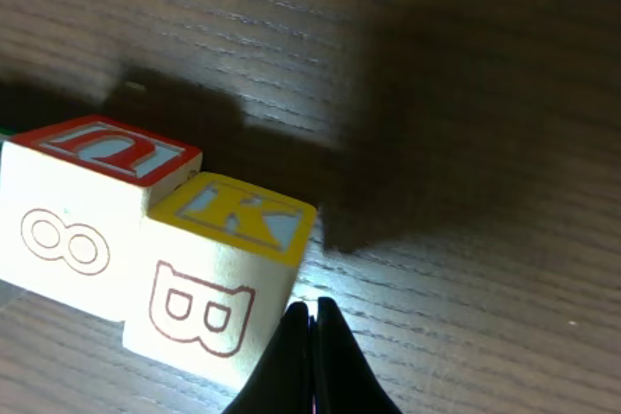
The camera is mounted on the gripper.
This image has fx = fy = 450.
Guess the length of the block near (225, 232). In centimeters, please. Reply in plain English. Physically, the block near (225, 232) is about 3.9 centimetres in length.
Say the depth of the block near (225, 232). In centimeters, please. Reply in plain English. The scene depth at the block near (225, 232) is 8.1 centimetres.
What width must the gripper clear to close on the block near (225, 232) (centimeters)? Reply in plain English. The block near (225, 232) measures 2.7 centimetres across.
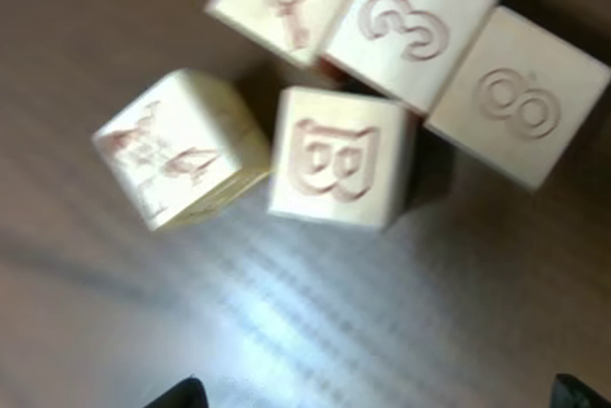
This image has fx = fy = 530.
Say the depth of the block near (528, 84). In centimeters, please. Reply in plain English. The scene depth at the block near (528, 84) is 11.6 centimetres.
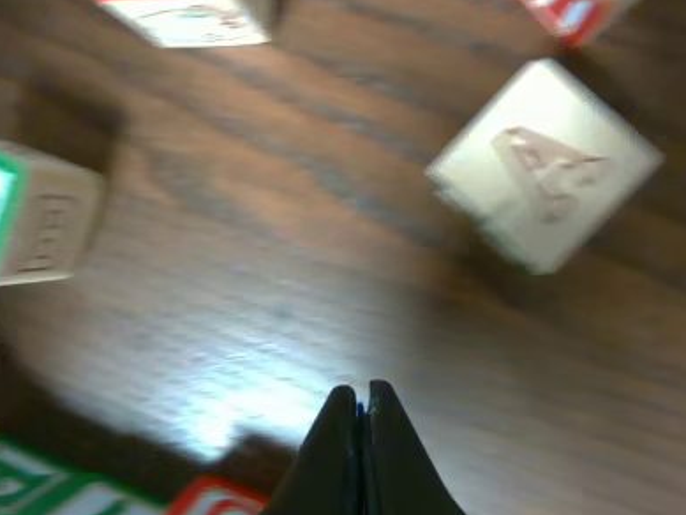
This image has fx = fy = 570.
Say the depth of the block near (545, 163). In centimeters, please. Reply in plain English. The scene depth at the block near (545, 163) is 10.7 centimetres.
